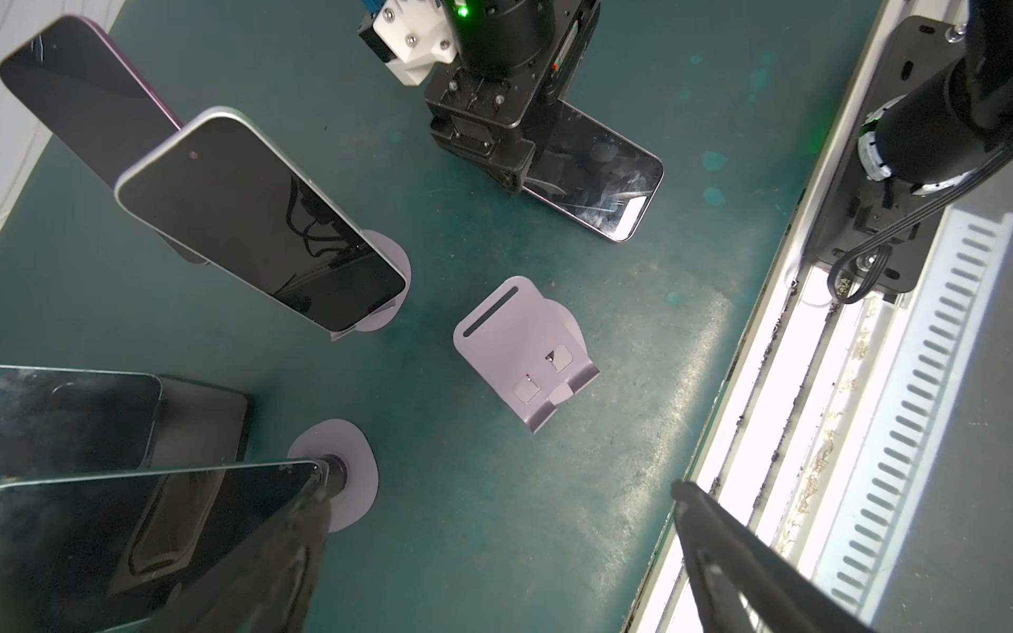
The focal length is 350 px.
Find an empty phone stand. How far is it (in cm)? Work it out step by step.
Pixel: (526, 351)
Endpoints: (485, 299), (572, 396)
Size in the image = sqrt((572 - 485)^2 + (396 - 299)^2) = 130 px
Real size: about 8.3 cm
Distance from the camera = focal length * real size / size in the image = 350 * 8.3 / 130 = 22.3 cm
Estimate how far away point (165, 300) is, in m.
0.348
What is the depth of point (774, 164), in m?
0.281
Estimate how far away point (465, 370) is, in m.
0.297
